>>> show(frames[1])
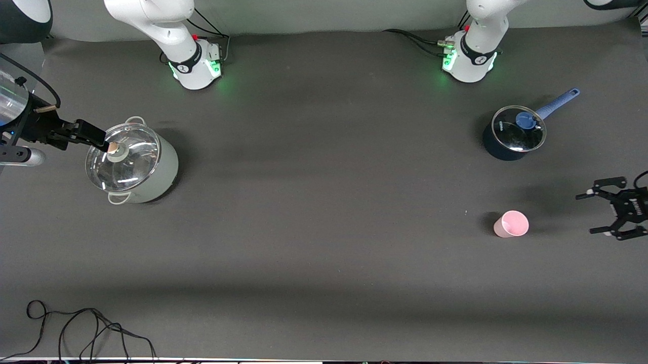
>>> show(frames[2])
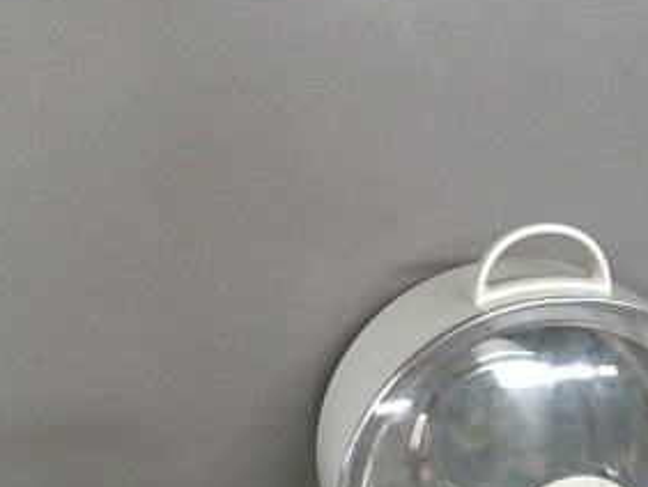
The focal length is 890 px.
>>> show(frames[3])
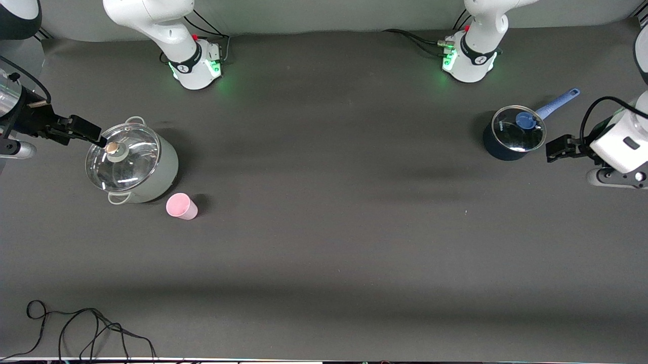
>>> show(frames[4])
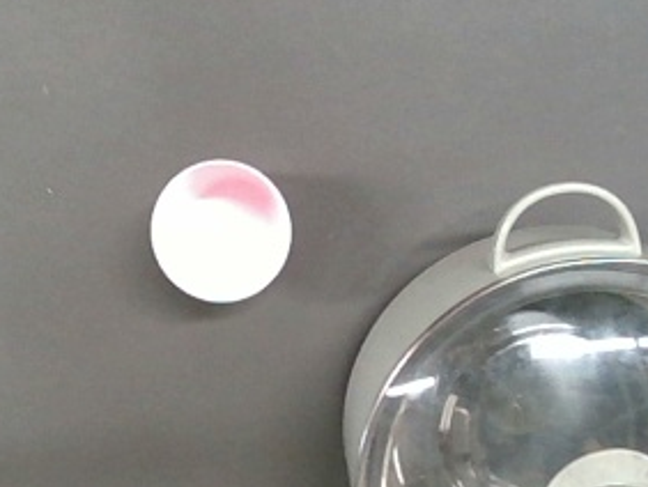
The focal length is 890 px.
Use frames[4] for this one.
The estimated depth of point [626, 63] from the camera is twenty-two inches.
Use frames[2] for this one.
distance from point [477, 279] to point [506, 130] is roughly six inches
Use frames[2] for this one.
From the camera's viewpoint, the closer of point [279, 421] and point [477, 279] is point [477, 279].
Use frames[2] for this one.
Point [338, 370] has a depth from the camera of twenty-two inches.
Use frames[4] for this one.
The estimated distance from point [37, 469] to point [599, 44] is seventeen inches.
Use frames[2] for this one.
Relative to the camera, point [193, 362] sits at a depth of twenty-three inches.
